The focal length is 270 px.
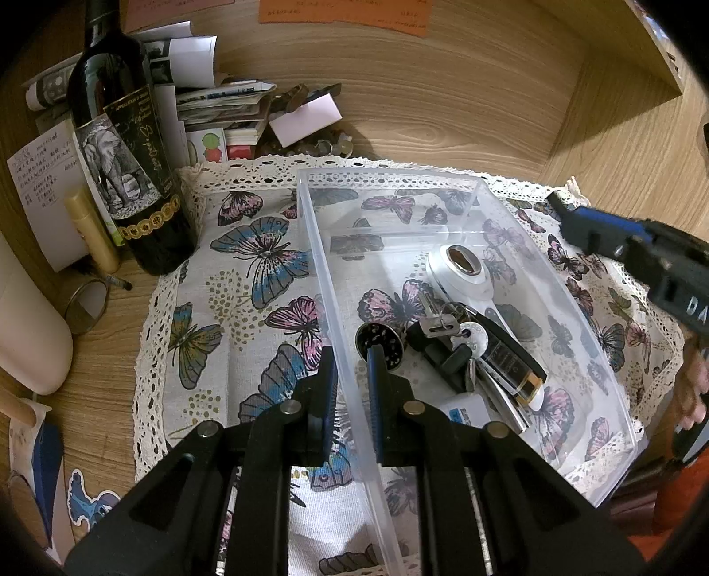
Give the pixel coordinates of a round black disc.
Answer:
(381, 339)

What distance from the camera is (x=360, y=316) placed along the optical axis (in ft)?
0.645

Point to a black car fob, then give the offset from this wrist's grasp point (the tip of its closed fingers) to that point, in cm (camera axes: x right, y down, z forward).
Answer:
(510, 355), offset (10.4, 1.1, 2.6)

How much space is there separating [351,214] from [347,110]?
0.648 feet

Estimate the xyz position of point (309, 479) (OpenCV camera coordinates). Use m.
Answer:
(-0.026, 0.109, 0.124)

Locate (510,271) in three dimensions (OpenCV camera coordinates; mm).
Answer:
(131, -12, 203)

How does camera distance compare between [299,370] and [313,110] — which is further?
[313,110]

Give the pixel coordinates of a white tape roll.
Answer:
(461, 270)

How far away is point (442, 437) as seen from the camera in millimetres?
63

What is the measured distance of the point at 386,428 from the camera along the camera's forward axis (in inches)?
2.84

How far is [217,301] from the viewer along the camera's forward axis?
19.0 cm

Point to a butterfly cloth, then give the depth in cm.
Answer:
[248,293], 19.8 cm

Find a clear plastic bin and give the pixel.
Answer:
(554,288)

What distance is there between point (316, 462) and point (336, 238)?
192 millimetres

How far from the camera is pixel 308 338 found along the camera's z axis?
0.182m

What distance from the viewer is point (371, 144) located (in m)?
0.353

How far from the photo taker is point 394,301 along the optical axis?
209 mm

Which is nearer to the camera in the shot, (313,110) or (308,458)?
(308,458)

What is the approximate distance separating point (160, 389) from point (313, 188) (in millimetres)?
180

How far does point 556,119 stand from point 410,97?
12.11 inches

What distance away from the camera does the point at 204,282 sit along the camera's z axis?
0.199m

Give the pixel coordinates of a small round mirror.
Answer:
[87,306]

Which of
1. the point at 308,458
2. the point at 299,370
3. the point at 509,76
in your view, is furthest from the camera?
the point at 509,76
